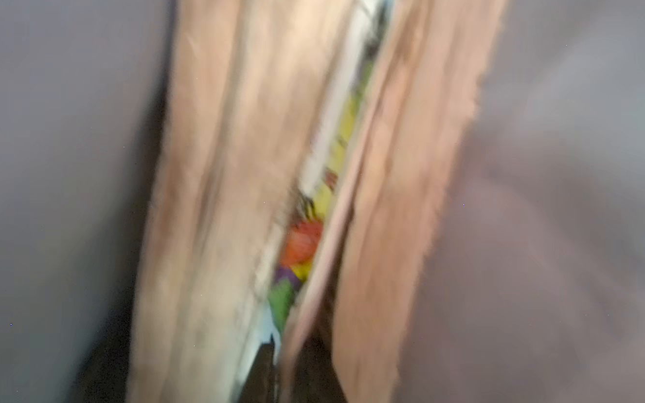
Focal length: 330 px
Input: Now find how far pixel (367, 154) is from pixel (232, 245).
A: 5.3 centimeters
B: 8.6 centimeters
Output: A
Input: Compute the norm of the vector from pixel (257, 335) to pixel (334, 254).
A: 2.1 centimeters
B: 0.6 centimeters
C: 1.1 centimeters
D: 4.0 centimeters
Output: D
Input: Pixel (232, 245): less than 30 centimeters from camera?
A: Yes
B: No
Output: A
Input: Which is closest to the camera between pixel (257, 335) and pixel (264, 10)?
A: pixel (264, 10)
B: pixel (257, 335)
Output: A
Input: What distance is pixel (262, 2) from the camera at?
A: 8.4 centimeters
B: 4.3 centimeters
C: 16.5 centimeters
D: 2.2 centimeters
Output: A
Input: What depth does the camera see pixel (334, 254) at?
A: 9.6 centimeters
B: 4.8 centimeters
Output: A
